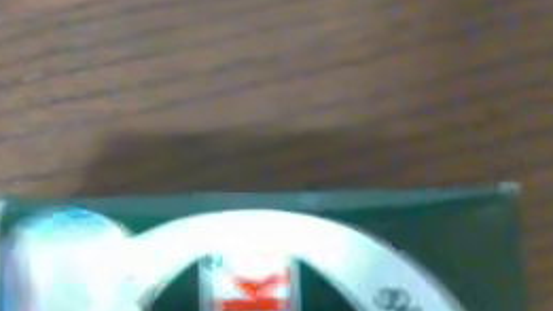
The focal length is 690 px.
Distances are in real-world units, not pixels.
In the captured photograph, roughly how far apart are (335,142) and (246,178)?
1.5cm

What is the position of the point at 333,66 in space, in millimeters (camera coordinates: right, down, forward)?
(9, -14, 110)

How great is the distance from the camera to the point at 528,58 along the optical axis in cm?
11.2

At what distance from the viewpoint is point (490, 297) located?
0.259ft

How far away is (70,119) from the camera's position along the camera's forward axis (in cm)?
10.6

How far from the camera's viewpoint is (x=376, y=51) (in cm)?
11.1

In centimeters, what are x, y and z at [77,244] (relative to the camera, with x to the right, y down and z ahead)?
(-2.3, 1.0, 7.7)

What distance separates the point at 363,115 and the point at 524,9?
1.24 inches

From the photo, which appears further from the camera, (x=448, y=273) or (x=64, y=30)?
(x=64, y=30)

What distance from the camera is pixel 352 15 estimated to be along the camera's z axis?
11.2 cm

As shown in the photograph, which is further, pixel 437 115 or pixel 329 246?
pixel 437 115

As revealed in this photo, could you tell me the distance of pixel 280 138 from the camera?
107 mm

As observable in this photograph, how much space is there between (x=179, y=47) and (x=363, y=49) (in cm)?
2.9

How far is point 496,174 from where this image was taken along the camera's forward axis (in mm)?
107

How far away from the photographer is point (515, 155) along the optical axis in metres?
0.11

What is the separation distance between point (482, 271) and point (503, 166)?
0.105 feet

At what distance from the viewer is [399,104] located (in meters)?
0.11

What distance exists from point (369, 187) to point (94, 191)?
0.138 ft

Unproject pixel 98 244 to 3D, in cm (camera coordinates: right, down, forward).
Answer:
(-2.0, 1.0, 7.7)

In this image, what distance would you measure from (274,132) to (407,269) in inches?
1.42
